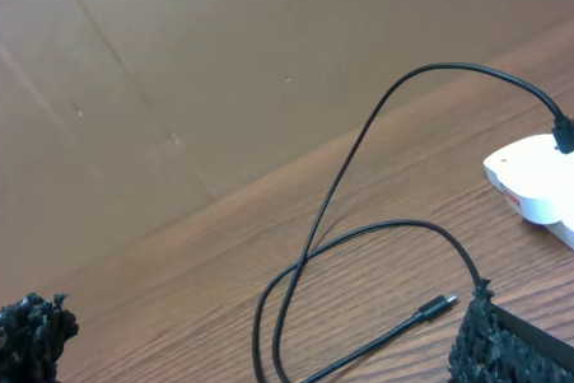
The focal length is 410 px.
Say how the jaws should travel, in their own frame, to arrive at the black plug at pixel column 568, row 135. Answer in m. right 0.199, down 0.021, forward 0.183
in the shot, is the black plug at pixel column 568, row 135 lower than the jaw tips no
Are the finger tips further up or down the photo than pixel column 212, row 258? down
